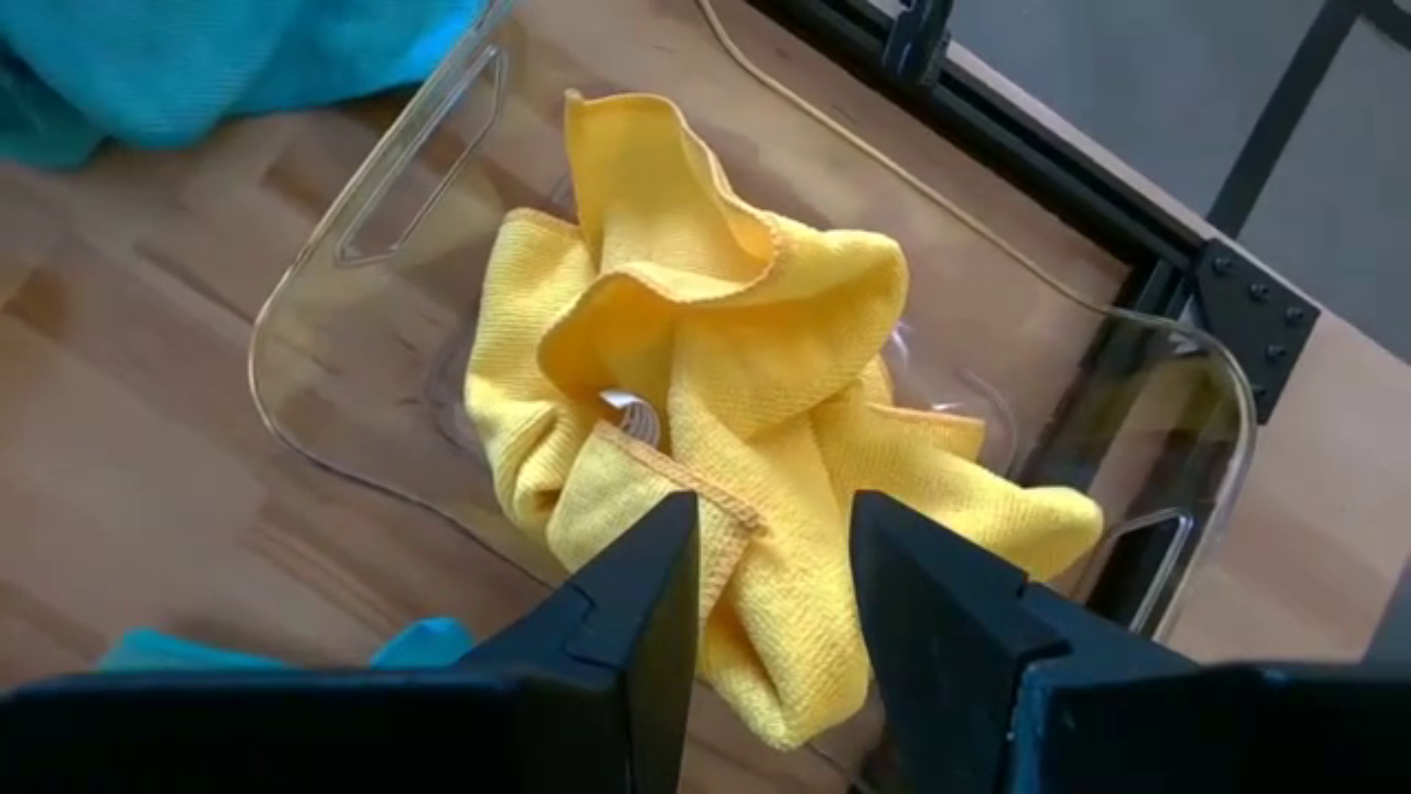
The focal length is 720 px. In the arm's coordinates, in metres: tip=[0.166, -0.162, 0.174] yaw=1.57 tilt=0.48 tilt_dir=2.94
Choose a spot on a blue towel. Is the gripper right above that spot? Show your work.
Blue towel: at (128, 69)
Going straight down, the gripper lands at: (726, 503)
Error right in the picture ≈ -0.201 m
Error up in the picture ≈ 0.145 m
Picture right, in the arm's axes = (cos(yaw), sin(yaw)) = (cos(1.57), sin(1.57)) = (0.001, 1.000)
Picture up, in the arm's axes = (-sin(yaw), cos(yaw)) = (-1.000, 0.001)
Move = error right × picture right + error up × picture up = -0.201 × (0.001, 1.000) + 0.145 × (-1.000, 0.001) = (-0.145, -0.201) m
New position = tip + move = (0.166, -0.162) + (-0.145, -0.201) = (0.021, -0.363) m
Length of the move = √((-0.145)² + (-0.201)²) = 0.248 m
Lined up (within 0.02 m)? 0.248 ≥ 0.02, so no
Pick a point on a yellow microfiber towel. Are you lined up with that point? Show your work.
Yellow microfiber towel: at (717, 309)
Going straight down, the gripper lands at: (726, 503)
Error right in the picture ≈ -0.002 m
Error up in the picture ≈ 0.054 m
Picture right, in the arm's axes = (cos(yaw), sin(yaw)) = (cos(1.57), sin(1.57)) = (0.001, 1.000)
Picture up, in the arm's axes = (-sin(yaw), cos(yaw)) = (-1.000, 0.001)
Move = error right × picture right + error up × picture up = -0.002 × (0.001, 1.000) + 0.054 × (-1.000, 0.001) = (-0.054, -0.002) m
New position = tip + move = (0.166, -0.162) + (-0.054, -0.002) = (0.112, -0.164) m
Length of the move = √((-0.054)² + (-0.002)²) = 0.054 m
Lined up (within 0.02 m)? 0.054 ≥ 0.02, so no
